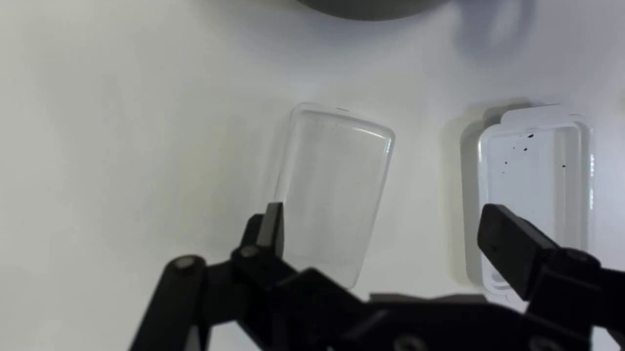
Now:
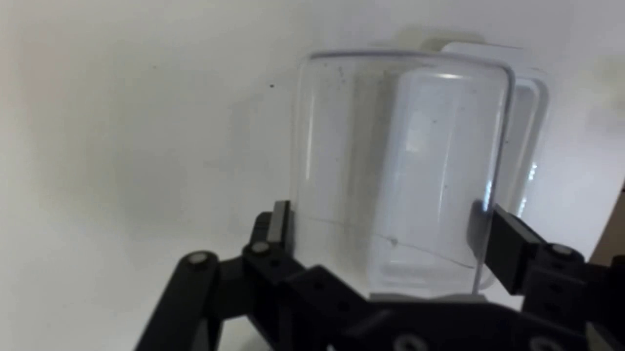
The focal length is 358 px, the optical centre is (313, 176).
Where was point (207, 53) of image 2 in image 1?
[342, 155]
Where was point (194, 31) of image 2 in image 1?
[332, 143]
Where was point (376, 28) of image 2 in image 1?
[452, 113]
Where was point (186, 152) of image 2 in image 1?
[338, 222]
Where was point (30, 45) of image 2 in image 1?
[232, 175]
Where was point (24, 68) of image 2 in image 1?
[230, 190]
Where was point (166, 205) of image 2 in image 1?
[329, 261]
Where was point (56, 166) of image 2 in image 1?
hidden
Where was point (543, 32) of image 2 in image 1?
[572, 88]
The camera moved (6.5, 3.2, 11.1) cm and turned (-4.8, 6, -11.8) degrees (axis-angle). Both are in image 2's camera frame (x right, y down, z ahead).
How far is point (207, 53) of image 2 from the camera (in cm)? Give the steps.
Same point in image 1: (342, 155)
Lens distortion: small
With the camera's turn undone = (342, 155) rotated by (4.8, -6, 11.8) degrees = (312, 128)
Shift in x = 312 − 207 = 105 px
Pixels from centre = 312 − 313 = -1 px
Depth = (focal length × move right − pixels from centre × move ahead) / shift = (358 × 6.5 − (-1) × 11.1) / 105 = (2327 − (-11.1)) / 105 = 2338.1 / 105 = 22.3 cm
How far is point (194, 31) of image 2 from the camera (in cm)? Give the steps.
Same point in image 1: (332, 143)
Lens distortion: small
With the camera's turn undone = (332, 143) rotated by (4.8, -6, 11.8) degrees = (304, 113)
Shift in x = 304 − 194 = 110 px
Pixels from centre = 304 − 313 = -9 px
Depth = (focal length × move right − pixels from centre × move ahead) / shift = (358 × 6.5 − (-9) × 11.1) / 110 = (2327 − (-99.9)) / 110 = 2426.9 / 110 = 22.1 cm
